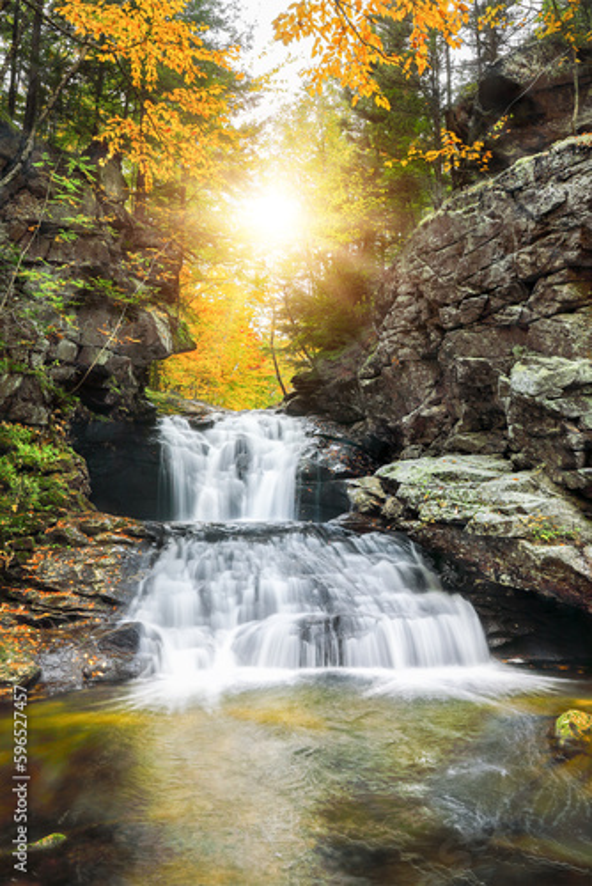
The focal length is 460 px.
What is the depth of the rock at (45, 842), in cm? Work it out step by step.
Endpoints: (27, 849), (66, 835)
Actual span ≈ 26.7 cm
Span in pixels = sqrt((66 - 27)^2 + (849 - 835)^2) = 41 px
Depth = focal length * actual span / span in pixels = 460 * 26.7 / 41 = 299.6 cm
